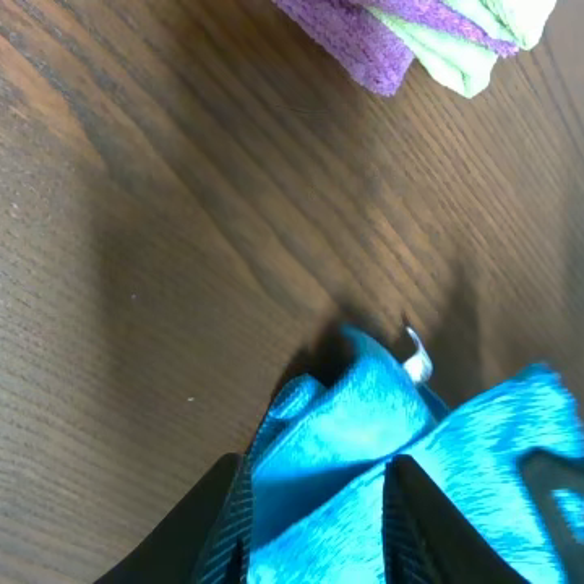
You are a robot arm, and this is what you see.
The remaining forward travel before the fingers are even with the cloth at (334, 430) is 94 mm.
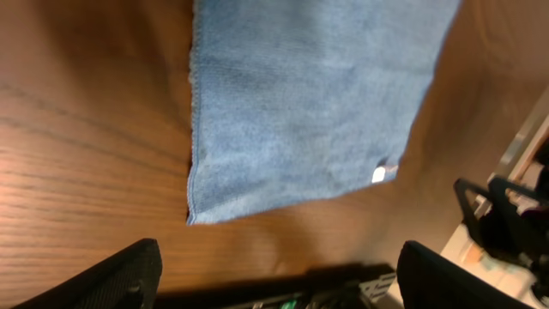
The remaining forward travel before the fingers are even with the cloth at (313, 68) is 158 mm.
